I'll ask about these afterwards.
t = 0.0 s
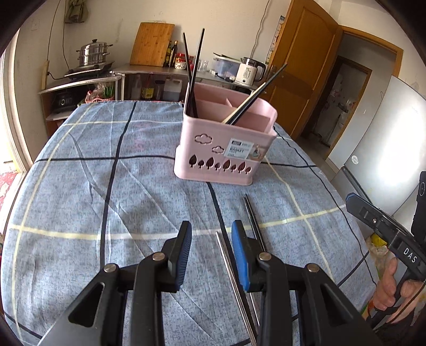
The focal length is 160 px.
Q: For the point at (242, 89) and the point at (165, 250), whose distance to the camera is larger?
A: the point at (242, 89)
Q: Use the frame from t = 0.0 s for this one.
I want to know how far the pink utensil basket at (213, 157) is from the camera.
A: 25.1 cm.
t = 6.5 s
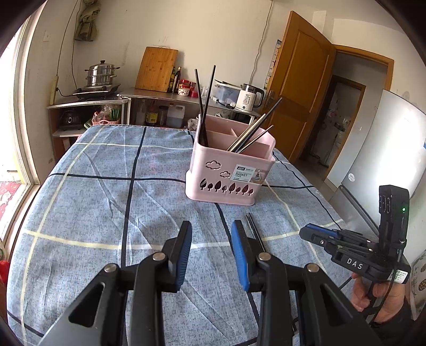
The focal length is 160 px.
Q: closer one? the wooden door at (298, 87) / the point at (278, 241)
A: The point at (278, 241), it seems.
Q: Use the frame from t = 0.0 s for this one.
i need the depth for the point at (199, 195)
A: Its depth is about 25.0 cm.
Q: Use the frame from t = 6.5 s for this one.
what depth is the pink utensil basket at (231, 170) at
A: I'd estimate 28.0 cm.
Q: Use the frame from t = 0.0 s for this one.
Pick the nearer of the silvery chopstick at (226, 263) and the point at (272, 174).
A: It's the silvery chopstick at (226, 263).
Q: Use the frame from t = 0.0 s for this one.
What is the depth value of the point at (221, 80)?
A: It's about 103.5 cm away.
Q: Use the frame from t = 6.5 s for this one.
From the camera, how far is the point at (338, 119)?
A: The depth is 273.7 cm.
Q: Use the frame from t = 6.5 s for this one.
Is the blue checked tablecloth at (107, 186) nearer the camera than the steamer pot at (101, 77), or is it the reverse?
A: The blue checked tablecloth.
